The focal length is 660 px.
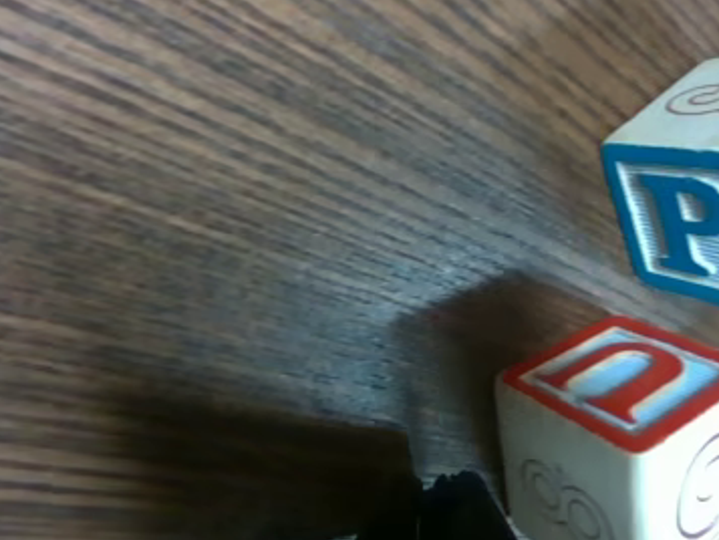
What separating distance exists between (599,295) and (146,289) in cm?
7.5

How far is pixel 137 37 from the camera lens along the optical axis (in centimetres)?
7.0

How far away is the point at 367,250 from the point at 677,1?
0.071m

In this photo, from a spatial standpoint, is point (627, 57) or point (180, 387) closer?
point (180, 387)

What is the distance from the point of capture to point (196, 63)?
2.86 inches

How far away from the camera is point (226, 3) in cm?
7.3

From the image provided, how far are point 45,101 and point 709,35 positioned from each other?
0.349ft

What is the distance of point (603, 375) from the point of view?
0.093 metres

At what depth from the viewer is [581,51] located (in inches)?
3.83

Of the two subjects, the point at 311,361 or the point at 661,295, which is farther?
the point at 661,295

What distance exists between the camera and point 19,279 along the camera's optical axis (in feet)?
0.228

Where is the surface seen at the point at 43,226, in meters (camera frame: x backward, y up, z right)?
(-0.069, 0.004, -0.031)

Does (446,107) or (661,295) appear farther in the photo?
(661,295)

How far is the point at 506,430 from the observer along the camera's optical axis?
10.1 cm

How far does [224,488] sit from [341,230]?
0.036 meters

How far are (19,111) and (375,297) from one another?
0.046 metres

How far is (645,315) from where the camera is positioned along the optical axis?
0.118 m

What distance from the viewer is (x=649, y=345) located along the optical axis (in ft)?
0.318

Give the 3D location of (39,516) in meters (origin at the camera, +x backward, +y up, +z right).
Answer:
(-0.075, -0.027, -0.035)

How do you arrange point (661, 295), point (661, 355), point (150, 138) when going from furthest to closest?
point (661, 295), point (661, 355), point (150, 138)

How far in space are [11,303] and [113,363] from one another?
1.2cm

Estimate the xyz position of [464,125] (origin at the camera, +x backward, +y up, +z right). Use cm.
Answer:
(-9.0, 2.0, 1.5)

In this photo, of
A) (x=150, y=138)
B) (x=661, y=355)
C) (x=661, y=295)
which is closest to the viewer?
(x=150, y=138)
